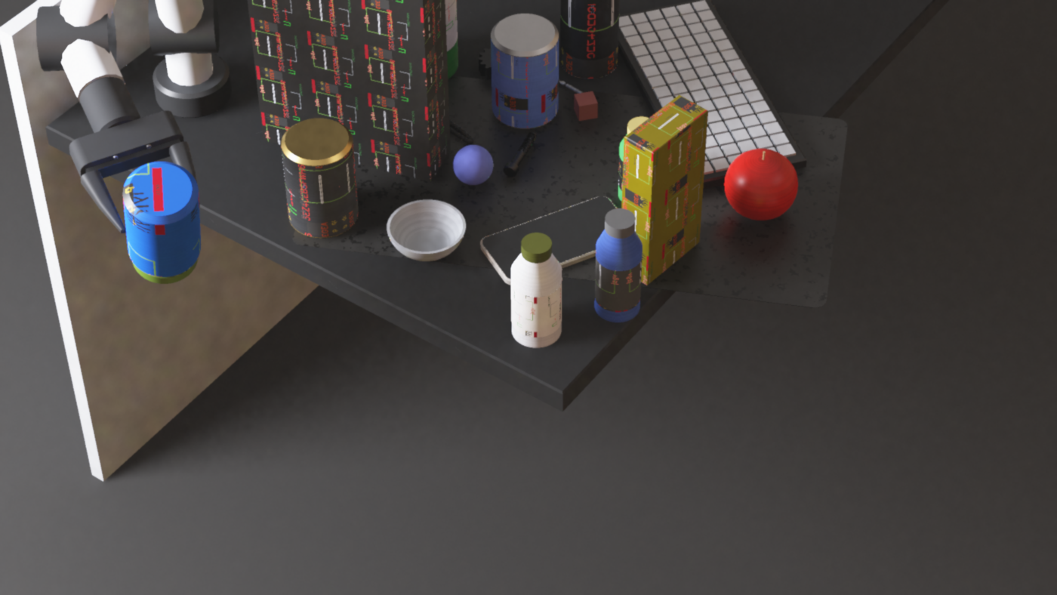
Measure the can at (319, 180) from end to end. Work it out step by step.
Actual span ~ 12.5 cm
Endpoints: (315, 119), (324, 237)
Span in the image = sqrt((324 - 315)**2 + (237 - 119)**2) = 118 px
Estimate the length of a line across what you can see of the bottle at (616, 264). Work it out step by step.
Actual span ~ 4.5 cm
Endpoints: (596, 264), (641, 266)
Span in the image = sqrt((641 - 596)**2 + (266 - 264)**2) = 45 px
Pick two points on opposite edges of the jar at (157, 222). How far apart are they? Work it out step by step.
Actual span ~ 6.9 cm
Endpoints: (125, 224), (199, 221)
Span in the image = sqrt((199 - 125)**2 + (224 - 221)**2) = 74 px
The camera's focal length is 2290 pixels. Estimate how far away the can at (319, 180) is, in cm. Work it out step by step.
Depth = focal length * actual span / span in the image = 2290 * 12.5 / 118 = 242.6 cm
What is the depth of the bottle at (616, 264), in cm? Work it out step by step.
Depth = focal length * actual span / span in the image = 2290 * 4.5 / 45 = 229.0 cm
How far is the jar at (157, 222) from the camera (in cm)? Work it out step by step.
Depth = focal length * actual span / span in the image = 2290 * 6.9 / 74 = 213.5 cm
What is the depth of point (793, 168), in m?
2.411
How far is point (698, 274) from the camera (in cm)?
238.0
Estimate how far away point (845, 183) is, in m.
3.382
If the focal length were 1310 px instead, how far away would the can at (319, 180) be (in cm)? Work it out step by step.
Depth = focal length * actual span / span in the image = 1310 * 12.5 / 118 = 138.8 cm
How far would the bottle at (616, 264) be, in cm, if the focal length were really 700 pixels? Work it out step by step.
Depth = focal length * actual span / span in the image = 700 * 4.5 / 45 = 70.0 cm
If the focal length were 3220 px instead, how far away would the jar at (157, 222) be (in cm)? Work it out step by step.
Depth = focal length * actual span / span in the image = 3220 * 6.9 / 74 = 300.2 cm
